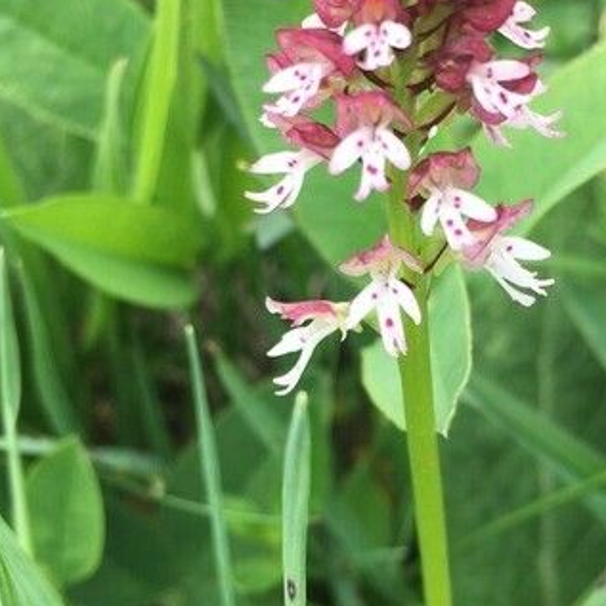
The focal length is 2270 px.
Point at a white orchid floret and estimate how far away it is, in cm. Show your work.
Position in the image: (385, 293)
Edge pixels: (377, 243), (394, 356)
Span in pixels = sqrt((394 - 377)**2 + (356 - 243)**2) = 114 px
Real span ~ 1.1 cm
Distance from the camera = focal length * real span / span in pixels = 2270 * 1.1 / 114 = 21.9 cm
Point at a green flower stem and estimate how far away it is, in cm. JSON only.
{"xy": [429, 503], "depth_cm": 23.8}
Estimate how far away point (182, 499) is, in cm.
29.7
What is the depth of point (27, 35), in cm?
30.6
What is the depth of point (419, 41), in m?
0.214
